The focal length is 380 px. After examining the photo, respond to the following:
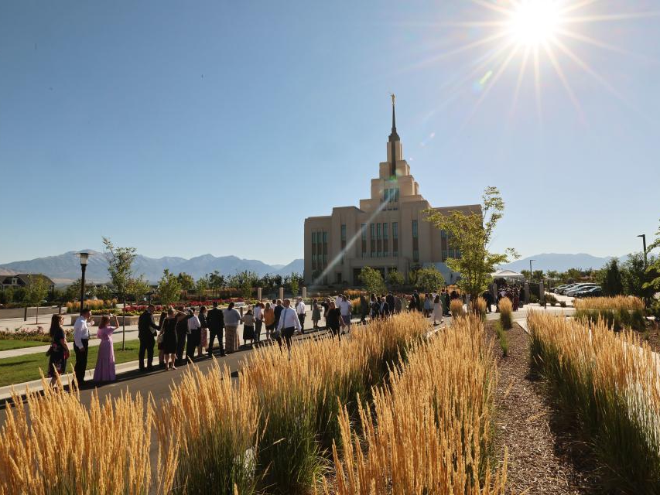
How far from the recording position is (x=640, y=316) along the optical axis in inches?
506

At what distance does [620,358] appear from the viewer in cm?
355

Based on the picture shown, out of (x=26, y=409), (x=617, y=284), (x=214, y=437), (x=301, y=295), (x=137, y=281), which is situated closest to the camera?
(x=214, y=437)

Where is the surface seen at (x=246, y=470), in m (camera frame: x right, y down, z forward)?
(-0.64, 1.72, 2.90)

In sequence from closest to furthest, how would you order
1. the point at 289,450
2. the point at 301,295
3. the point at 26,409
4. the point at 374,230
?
the point at 289,450
the point at 26,409
the point at 301,295
the point at 374,230

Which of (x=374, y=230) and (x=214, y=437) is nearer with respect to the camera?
(x=214, y=437)

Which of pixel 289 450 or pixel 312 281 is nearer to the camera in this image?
pixel 289 450

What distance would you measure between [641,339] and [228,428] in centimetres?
1230

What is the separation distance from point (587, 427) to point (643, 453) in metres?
1.08

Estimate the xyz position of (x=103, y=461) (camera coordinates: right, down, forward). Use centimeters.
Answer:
(-107, 102, 180)

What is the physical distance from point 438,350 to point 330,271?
68.6m

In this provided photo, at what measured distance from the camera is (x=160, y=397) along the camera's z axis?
7.26 meters

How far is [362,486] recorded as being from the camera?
5.33 ft

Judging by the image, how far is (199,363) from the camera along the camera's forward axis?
11146 millimetres

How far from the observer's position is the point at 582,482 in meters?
3.39

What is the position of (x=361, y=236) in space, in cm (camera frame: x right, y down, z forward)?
(620, -212, 7316)

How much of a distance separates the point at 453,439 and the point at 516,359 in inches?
315

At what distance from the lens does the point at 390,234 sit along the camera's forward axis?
236 feet

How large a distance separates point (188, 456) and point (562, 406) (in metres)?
4.59

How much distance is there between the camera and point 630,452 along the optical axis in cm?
322

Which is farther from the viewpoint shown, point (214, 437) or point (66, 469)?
point (214, 437)

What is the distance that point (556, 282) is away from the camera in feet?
230

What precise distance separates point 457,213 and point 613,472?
601 inches
